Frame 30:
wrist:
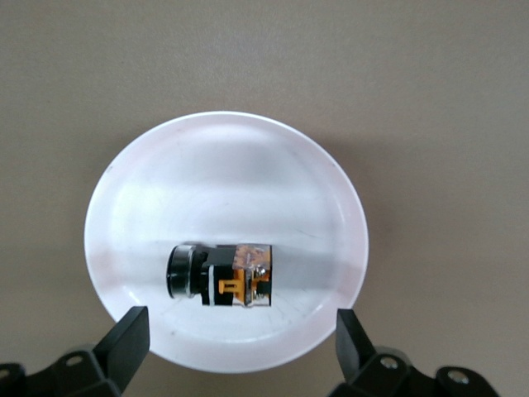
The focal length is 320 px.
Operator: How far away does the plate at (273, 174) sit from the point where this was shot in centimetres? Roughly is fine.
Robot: about 21 cm
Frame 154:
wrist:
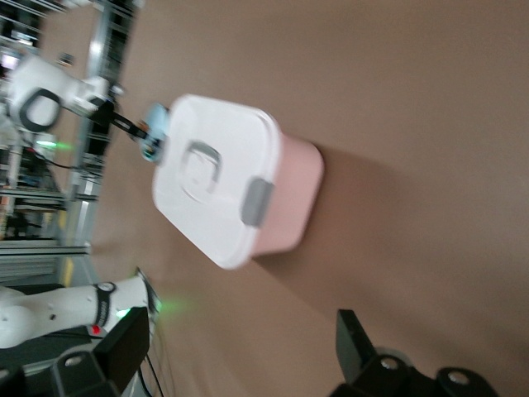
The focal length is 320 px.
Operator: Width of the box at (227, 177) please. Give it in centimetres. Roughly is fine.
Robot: about 23 cm
